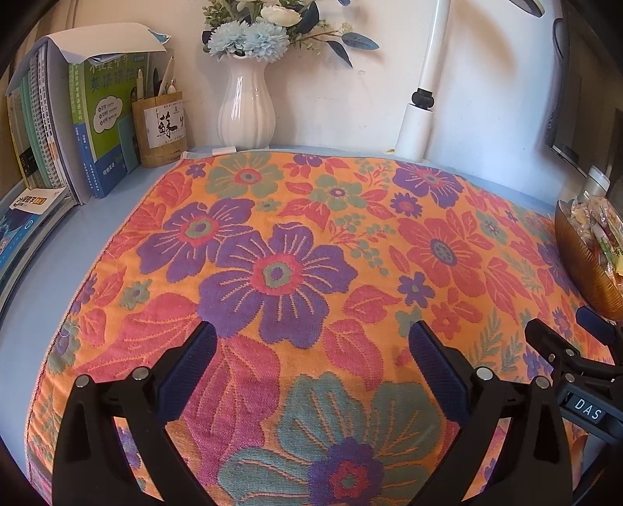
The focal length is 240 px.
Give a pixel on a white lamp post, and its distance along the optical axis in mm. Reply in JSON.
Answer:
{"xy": [419, 117], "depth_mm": 284}

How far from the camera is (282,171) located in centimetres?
28.9

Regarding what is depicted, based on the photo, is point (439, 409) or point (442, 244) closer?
point (439, 409)

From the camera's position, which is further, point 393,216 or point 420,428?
point 393,216

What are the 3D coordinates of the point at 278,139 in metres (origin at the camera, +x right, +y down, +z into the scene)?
(-0.057, -0.210, 0.391)

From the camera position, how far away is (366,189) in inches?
10.95

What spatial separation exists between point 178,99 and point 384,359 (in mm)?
439

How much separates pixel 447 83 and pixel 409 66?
0.265 feet

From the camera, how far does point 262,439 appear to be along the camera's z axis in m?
0.094

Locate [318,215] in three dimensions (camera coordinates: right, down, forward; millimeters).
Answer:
(7, -39, 228)

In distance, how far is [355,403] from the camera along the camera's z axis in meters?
0.113

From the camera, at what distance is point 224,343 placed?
0.432 ft

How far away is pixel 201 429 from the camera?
9.2cm

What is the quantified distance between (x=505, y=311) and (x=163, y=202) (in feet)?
1.194

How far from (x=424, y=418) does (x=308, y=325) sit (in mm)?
94

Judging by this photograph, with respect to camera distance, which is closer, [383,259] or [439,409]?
[439,409]

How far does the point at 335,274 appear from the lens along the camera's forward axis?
0.178m

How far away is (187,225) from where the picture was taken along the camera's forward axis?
20.3cm

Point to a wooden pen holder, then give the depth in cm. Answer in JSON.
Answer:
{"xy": [160, 129], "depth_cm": 28.2}
